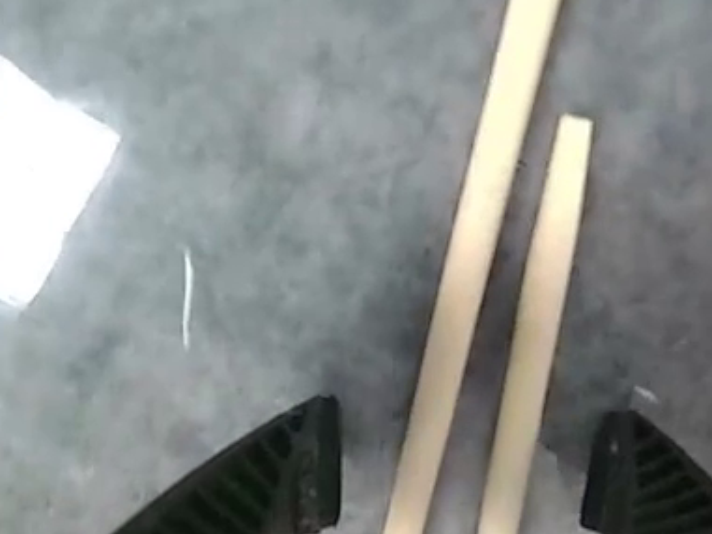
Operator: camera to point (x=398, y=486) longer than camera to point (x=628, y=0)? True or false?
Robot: true
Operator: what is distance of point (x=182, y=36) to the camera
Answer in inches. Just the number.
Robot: 4.1
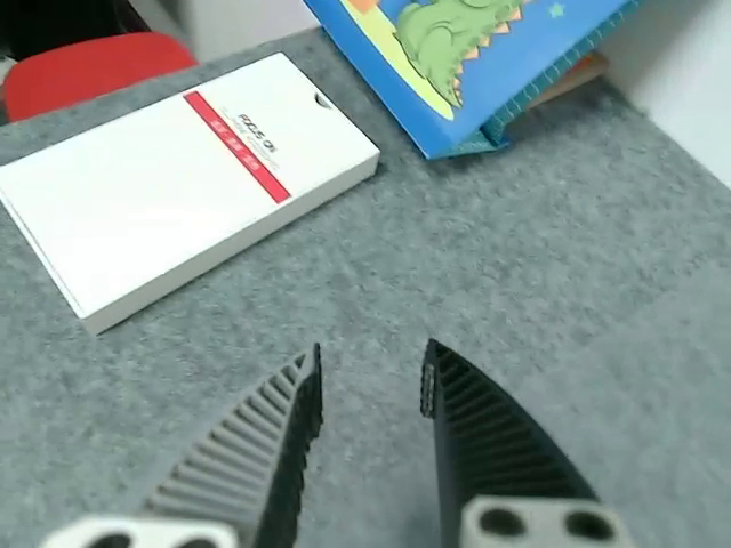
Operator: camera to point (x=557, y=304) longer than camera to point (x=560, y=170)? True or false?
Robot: false
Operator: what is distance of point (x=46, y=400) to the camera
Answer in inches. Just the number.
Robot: 9.0
